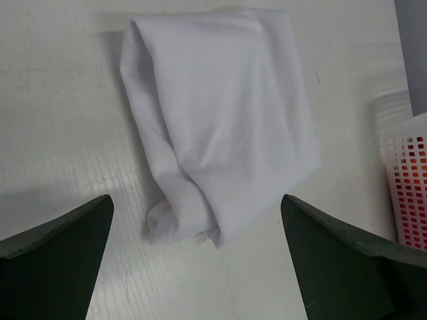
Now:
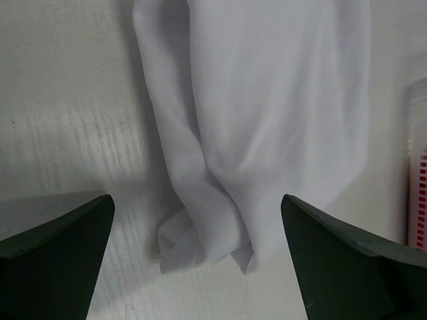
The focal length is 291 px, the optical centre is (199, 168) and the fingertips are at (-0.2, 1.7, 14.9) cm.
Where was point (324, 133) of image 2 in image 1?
[270, 137]
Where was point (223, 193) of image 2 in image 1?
[192, 183]
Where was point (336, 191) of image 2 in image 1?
[290, 181]
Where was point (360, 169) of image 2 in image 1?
[313, 166]
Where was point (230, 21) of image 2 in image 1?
[181, 65]
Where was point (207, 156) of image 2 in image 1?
[177, 157]
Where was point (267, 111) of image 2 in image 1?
[219, 123]
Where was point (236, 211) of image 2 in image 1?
[202, 195]
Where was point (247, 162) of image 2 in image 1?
[207, 159]
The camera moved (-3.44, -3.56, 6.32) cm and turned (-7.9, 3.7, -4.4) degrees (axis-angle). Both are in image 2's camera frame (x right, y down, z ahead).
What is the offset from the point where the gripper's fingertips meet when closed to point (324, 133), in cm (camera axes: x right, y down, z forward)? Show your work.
Match in image 1: (270, 137)
Lens distortion: small
Corrected for the turn = (270, 137) rotated by (7.9, -3.7, 4.4) degrees = (255, 101)
Disparity in x = 255 − 324 = -69 px
Pixels from centre = 255 − 199 = 56 px
Depth = (focal length × move right − pixels from centre × move ahead) ÷ disparity = (291 × (-3.44) − 56 × 6.32) ÷ (-69) = (-1001.04 − 353.92) ÷ (-69) = -1354.96 ÷ (-69) = 19.6 cm
Right of the camera = (x − centre x) × depth ÷ focal length = (324 − 199) × 19.6 ÷ 291 = 8.4 cm
Down from the camera = (y − centre y) × depth ÷ focal length = (133 − 168) × 19.6 ÷ 291 = -2.4 cm
Offset = (right, down, depth) − fingertips = (8.4, -2.4, 19.6) − (-0.2, 1.7, 14.9) = (8.6, -4.1, 4.7) cm
Between the fingers? no
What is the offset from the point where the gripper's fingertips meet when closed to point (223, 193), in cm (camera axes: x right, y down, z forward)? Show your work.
Match in image 1: (192, 183)
Lens distortion: small
Corrected for the turn = (192, 183) rotated by (7.9, -3.7, 4.4) degrees = (173, 141)
Disparity in y = 141 − 193 = -52 px
Pixels from centre = 141 − 168 = -27 px
Depth = (focal length × move down − pixels from centre × move ahead) ÷ disparity = (291 × (-3.56) − (-27) × 6.32) ÷ (-52) = (-1035.96 − (-170.64)) ÷ (-52) = -865.32 ÷ (-52) = 16.6 cm
Right of the camera = (x − centre x) × depth ÷ focal length = (223 − 199) × 16.6 ÷ 291 = 1.4 cm
Down from the camera = (y − centre y) × depth ÷ focal length = (193 − 168) × 16.6 ÷ 291 = 1.4 cm
Offset = (right, down, depth) − fingertips = (1.4, 1.4, 16.6) − (-0.2, 1.7, 14.9) = (1.6, -0.3, 1.7) cm
Between the fingers? maybe
